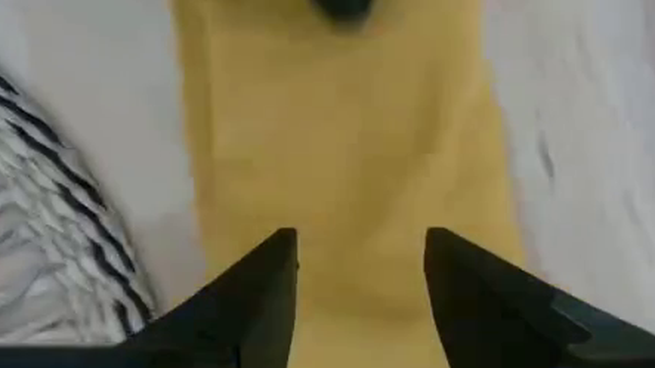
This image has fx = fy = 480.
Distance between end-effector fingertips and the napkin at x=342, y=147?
8 centimeters
